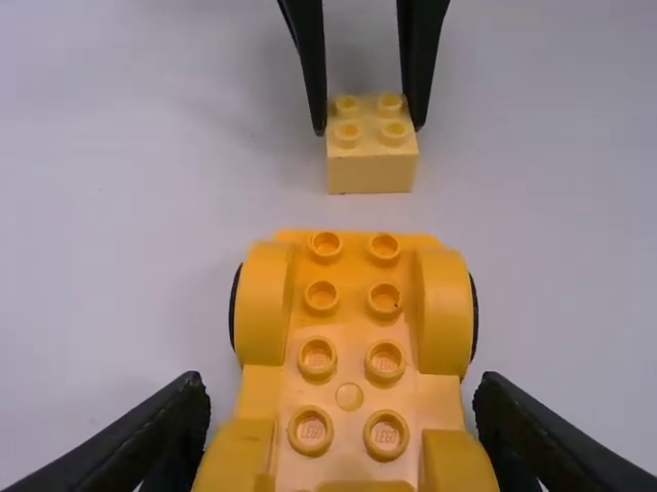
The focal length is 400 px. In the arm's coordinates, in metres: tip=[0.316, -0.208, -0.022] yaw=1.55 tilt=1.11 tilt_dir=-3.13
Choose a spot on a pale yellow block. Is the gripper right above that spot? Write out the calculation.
Pale yellow block: pixel (373, 153)
Spot straight below the gripper: (339, 394)
Gap right in the picture ~ 0.013 m
Gap up in the picture ~ 0.079 m
Picture right, in the arm's axes = (cos(yaw), sin(yaw)) = (cos(1.55), sin(1.55)) = (0.021, 1.000)
Picture up, in the arm's axes = (-sin(yaw), cos(yaw)) = (-1.000, 0.021)
Move = gap right * picture right + gap up * picture up = 0.013 * (0.021, 1.000) + 0.079 * (-1.000, 0.021) = (-0.079, 0.015) m
Target = tip + move = (0.316, -0.208) + (-0.079, 0.015) = (0.237, -0.193) m
Distance to move = sqrt((-0.079)**2 + 0.015**2) = 0.080 m
Lined up (within 0.02 m)? 0.080 >= 0.02, so no
